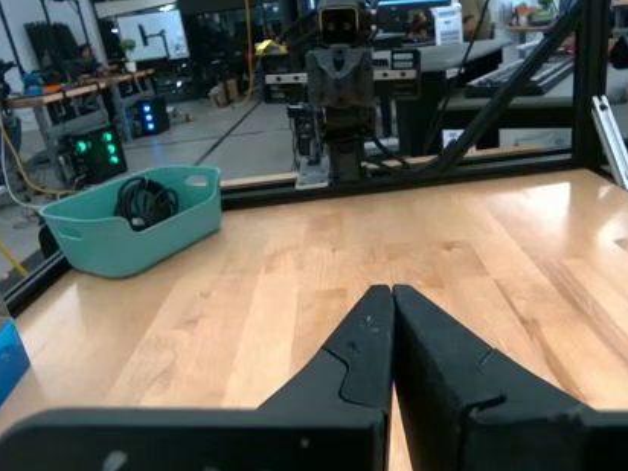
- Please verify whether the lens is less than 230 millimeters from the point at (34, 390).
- no
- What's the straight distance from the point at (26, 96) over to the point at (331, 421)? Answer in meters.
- 4.541 meters
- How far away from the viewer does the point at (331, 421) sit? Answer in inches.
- 1.4 inches
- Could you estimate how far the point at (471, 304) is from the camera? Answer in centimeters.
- 42.4 centimeters
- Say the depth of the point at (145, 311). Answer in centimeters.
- 50.4 centimeters
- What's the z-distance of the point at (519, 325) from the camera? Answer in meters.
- 0.385 meters
